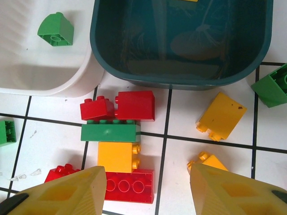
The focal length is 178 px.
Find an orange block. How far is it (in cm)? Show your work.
Pixel: (117, 156)
Endpoints: (97, 157), (138, 157)
Span in the image = 138 - 97 = 41 px
Physical span ~ 4.7 cm
Depth = focal length * physical span / span in the image = 178 * 4.7 / 41 = 20.4 cm
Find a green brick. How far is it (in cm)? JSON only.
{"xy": [56, 29], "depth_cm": 22.5}
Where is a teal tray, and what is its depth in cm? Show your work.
Pixel: (179, 80)
Endpoints: (90, 45), (269, 45)
Span in the image = 269 - 90 = 179 px
Physical span ~ 16.0 cm
Depth = focal length * physical span / span in the image = 178 * 16.0 / 179 = 15.9 cm
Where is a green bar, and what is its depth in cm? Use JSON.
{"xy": [110, 133], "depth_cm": 19.5}
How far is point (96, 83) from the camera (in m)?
0.224
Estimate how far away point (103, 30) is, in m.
0.187
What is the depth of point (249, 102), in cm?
20.5
